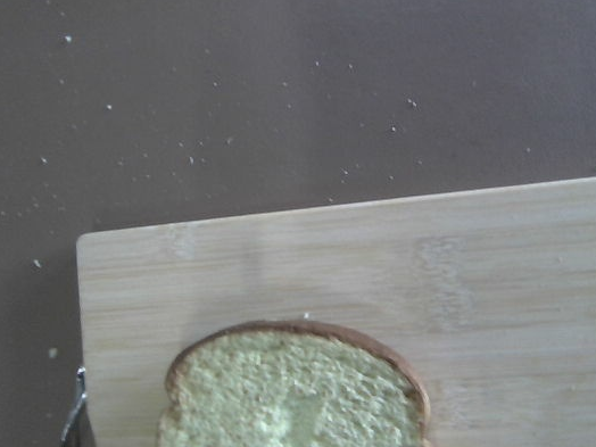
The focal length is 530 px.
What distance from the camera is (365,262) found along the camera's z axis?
21.4cm

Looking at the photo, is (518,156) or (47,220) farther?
(47,220)

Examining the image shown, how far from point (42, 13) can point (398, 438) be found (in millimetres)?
262

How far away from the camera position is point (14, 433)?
0.898 feet

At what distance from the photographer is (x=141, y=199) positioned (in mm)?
258

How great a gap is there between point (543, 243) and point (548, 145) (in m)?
0.046

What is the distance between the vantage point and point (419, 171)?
22.9 cm

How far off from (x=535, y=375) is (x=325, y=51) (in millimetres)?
163

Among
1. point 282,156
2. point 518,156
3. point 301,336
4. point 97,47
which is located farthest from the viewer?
point 97,47

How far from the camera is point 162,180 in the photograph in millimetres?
256

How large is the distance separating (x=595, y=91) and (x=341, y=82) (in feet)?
0.353

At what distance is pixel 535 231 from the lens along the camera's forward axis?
0.201 metres

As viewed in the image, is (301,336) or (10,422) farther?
(10,422)

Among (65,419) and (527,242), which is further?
(65,419)

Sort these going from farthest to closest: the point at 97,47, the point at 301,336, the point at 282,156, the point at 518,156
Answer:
the point at 97,47 > the point at 282,156 > the point at 518,156 > the point at 301,336

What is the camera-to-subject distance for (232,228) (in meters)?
0.225

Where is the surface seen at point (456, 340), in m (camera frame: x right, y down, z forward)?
(0.063, 0.046, 0.206)

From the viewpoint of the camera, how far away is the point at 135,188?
0.850 ft

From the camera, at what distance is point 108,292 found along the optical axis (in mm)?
235

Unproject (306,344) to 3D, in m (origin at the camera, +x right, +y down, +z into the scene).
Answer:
(0.003, 0.045, 0.197)

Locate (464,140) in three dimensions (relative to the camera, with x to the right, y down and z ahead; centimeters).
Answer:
(7.2, -3.6, 22.4)

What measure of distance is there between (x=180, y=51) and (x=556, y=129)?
176 millimetres

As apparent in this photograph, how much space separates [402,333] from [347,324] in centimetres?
2.2
